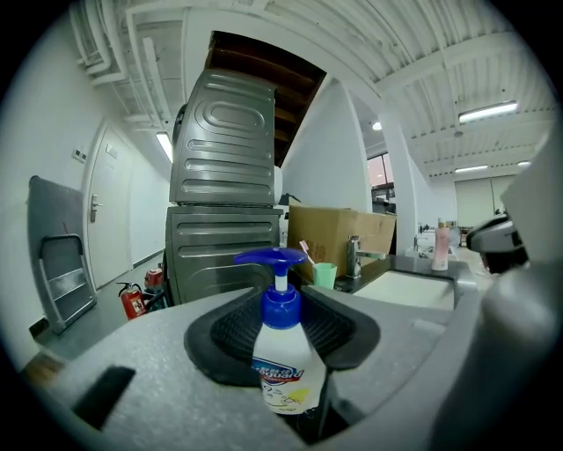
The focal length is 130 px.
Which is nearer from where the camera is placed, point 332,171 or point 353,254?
point 353,254

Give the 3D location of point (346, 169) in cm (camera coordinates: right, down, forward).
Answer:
(62.6, -50.9, 116.0)

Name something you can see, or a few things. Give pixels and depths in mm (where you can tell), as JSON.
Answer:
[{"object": "toothbrush", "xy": [305, 246], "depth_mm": 409}, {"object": "pump bottle", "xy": [283, 374]}]

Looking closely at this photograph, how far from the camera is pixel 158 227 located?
2641 mm

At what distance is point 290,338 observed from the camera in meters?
0.21

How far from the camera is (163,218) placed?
2.86 meters

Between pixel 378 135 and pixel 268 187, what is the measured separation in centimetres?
468.0

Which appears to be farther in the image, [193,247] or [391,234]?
[391,234]

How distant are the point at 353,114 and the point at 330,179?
0.73 metres

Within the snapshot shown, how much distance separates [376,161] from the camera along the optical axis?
4.14 metres

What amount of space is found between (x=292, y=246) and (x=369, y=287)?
57.4cm

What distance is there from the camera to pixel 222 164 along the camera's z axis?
53.0 centimetres

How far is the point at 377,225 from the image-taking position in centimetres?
61.4

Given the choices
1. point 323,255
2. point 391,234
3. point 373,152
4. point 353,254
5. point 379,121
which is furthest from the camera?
point 373,152

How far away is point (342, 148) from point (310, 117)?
846 mm

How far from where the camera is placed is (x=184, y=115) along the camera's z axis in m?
0.43

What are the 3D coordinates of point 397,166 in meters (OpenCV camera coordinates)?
(1.510, -0.733, 1.329)

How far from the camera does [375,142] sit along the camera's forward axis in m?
3.41
